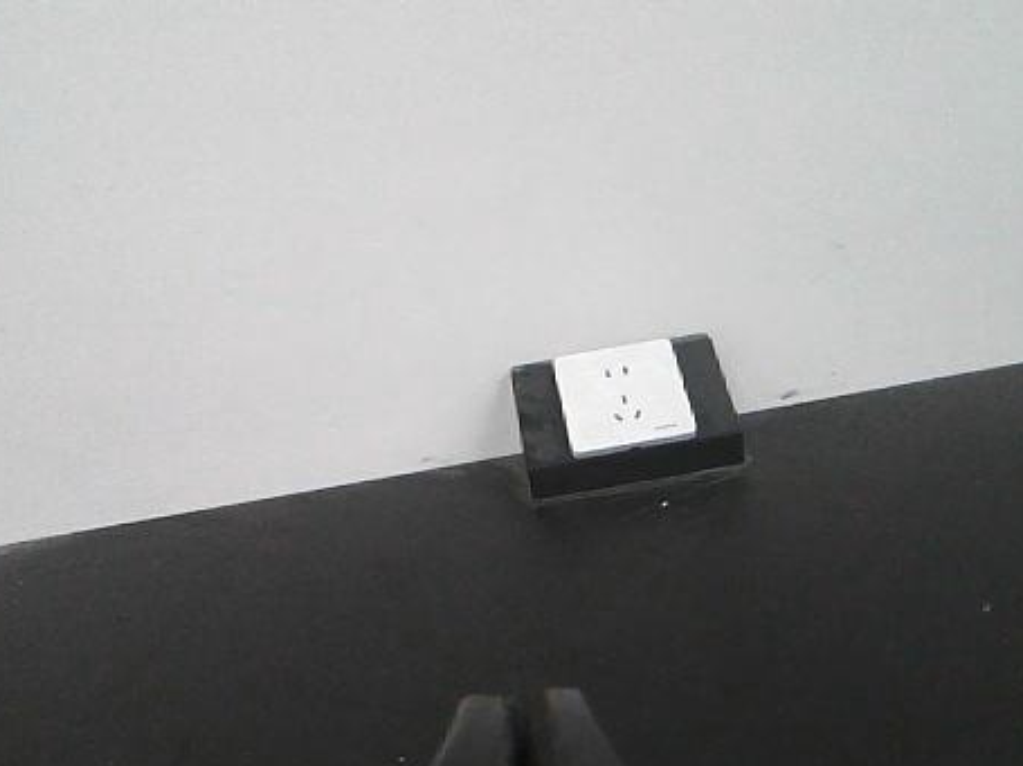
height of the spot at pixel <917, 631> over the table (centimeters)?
Measured up from the table, the spot at pixel <917, 631> is at 0.0 cm.
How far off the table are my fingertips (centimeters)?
To bring its tips level with the table, the hand must descend 24.4 cm.
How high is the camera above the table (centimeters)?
The lens's height over the table is 32.1 cm.
